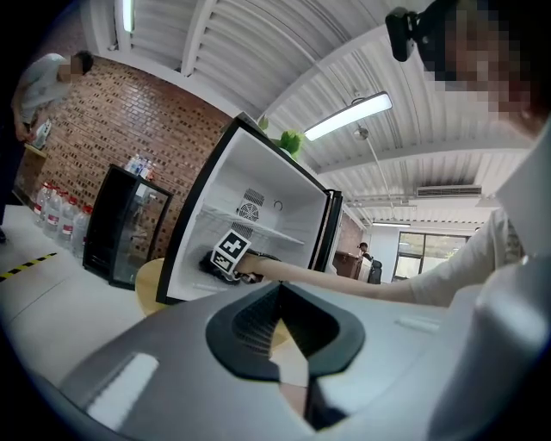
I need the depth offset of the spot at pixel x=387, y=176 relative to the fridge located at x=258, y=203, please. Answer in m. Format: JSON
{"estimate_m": 1.73}

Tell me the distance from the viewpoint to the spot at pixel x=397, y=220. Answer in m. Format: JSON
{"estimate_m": 3.39}

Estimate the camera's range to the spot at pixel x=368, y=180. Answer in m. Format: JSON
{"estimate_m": 2.69}

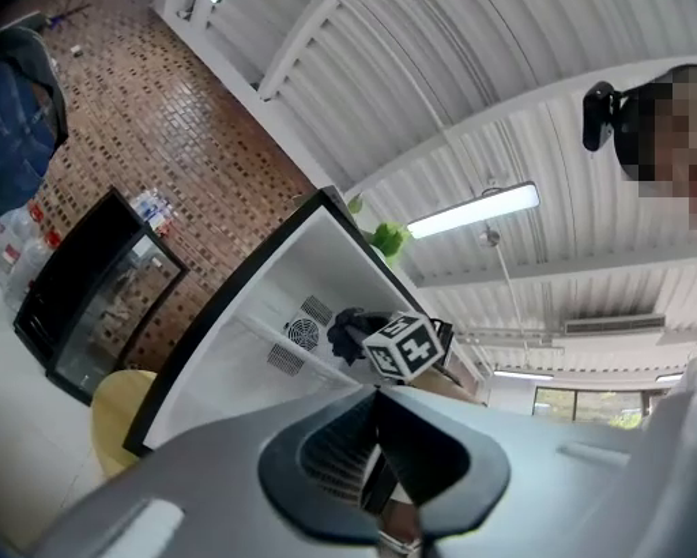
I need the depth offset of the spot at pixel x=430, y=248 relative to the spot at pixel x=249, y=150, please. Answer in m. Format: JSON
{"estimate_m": 0.80}

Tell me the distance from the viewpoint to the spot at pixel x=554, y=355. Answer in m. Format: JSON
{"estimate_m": 2.48}

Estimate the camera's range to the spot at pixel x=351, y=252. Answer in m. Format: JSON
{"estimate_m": 0.39}

